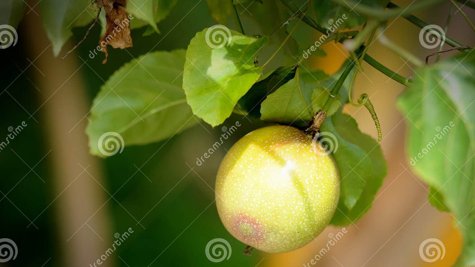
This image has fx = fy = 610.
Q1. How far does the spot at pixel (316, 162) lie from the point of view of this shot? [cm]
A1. Roughly 31.5 cm

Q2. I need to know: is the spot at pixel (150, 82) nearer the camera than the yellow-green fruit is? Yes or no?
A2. No

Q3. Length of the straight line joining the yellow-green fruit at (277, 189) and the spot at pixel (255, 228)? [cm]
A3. Roughly 2.5 cm

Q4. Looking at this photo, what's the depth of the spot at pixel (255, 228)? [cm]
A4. Roughly 31.5 cm

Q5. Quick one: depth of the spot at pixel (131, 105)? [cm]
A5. Roughly 35.4 cm

